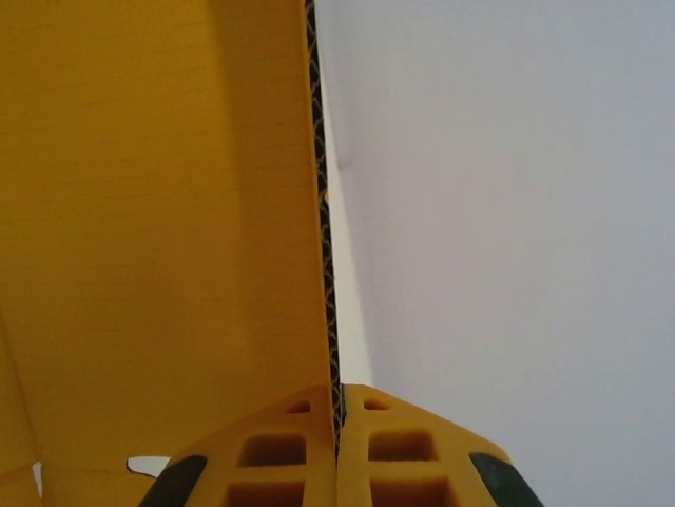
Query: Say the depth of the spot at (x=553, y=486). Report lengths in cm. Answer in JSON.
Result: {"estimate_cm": 47.9}
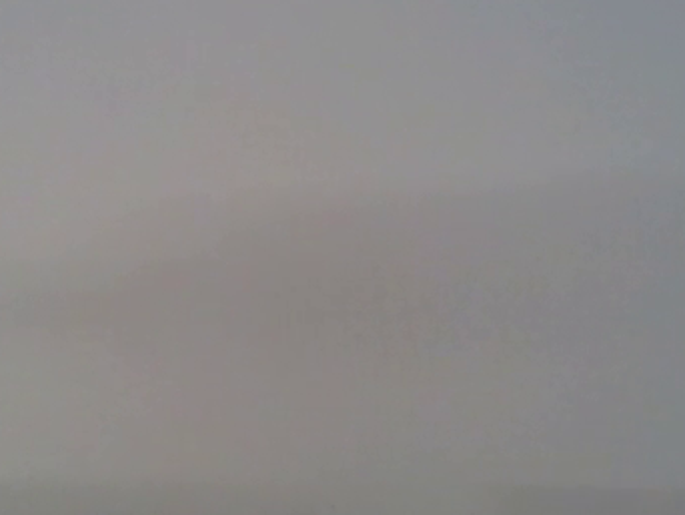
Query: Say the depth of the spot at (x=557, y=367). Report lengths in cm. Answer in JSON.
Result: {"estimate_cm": 15.7}
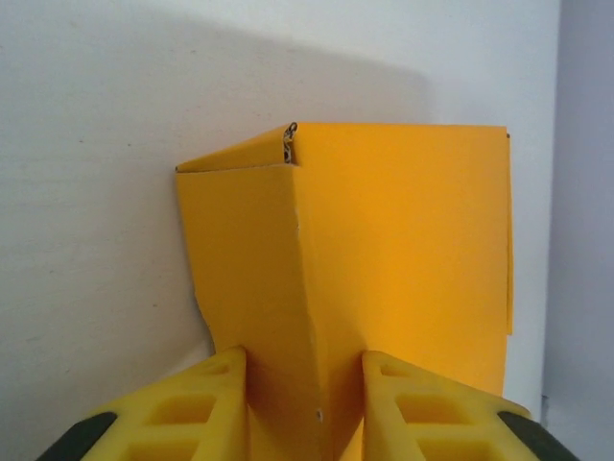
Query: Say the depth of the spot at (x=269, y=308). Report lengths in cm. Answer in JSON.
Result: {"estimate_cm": 7.8}
